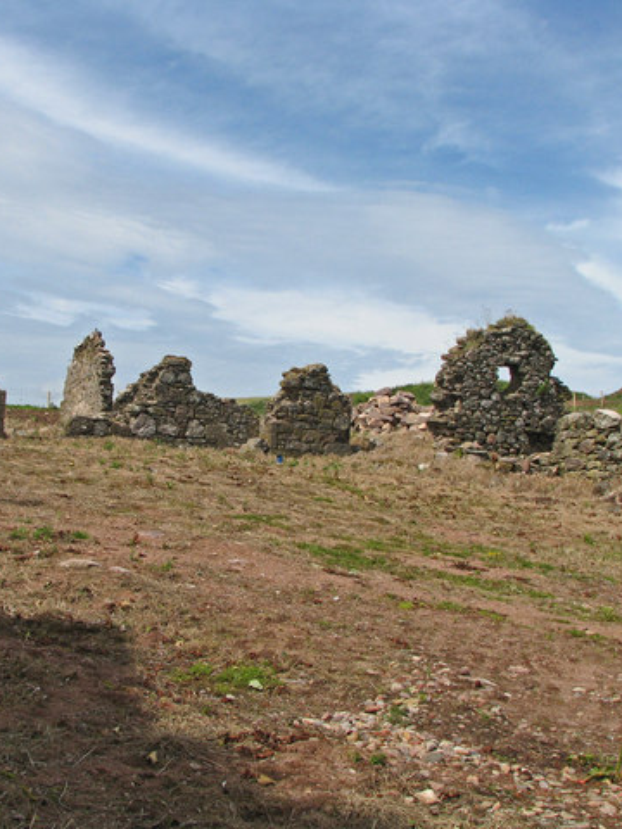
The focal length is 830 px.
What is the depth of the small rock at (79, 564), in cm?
783.2
